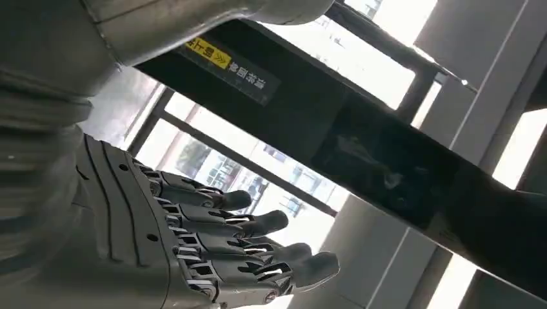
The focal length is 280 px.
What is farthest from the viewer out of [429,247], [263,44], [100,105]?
[429,247]

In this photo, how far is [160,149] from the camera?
2.878 metres

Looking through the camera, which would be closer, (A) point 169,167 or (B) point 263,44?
(B) point 263,44

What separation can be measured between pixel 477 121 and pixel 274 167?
2.110 meters

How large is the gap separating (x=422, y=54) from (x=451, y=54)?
310mm

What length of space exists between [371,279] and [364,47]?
242.3cm

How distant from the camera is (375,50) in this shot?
121.10 inches

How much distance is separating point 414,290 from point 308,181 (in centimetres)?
141.7

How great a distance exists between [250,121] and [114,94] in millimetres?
407

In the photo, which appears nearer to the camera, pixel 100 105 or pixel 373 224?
pixel 100 105

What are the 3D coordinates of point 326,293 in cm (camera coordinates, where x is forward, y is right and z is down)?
(264.6, 49.4, 130.8)

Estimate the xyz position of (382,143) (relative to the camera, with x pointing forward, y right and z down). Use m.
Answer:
(0.461, 0.179, -0.020)

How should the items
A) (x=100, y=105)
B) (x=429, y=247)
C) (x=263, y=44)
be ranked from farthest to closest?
(x=429, y=247) > (x=100, y=105) > (x=263, y=44)

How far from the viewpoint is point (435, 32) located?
3.023 m

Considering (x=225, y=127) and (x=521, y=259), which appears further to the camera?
(x=225, y=127)

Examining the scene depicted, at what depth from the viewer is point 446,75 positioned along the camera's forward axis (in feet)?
9.863

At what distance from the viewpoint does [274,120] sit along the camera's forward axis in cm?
44.7

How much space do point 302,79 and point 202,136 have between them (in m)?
2.535

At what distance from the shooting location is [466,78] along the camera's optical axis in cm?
296.5

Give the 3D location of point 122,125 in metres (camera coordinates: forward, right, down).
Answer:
(0.787, -0.429, -0.086)

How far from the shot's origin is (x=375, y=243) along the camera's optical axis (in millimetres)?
2635

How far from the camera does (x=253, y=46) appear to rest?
17.41 inches

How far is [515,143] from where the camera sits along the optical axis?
1779 mm
